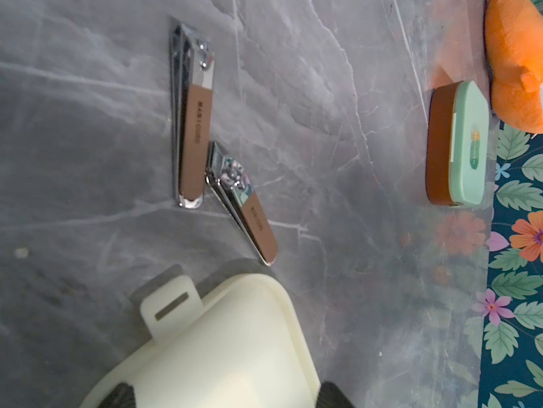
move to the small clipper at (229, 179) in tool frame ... 0.1 cm to the left, 5.1 cm up, 5.5 cm forward
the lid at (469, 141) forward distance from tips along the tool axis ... 22.8 cm
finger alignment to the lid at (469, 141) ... 23.1 cm to the right, 3.2 cm up
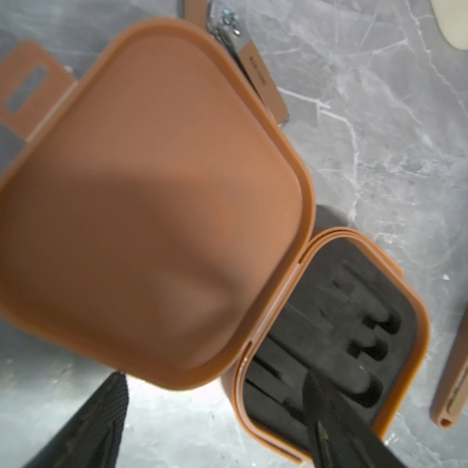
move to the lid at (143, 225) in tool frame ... 3.3 cm to the left, 4.1 cm up, 4.1 cm forward
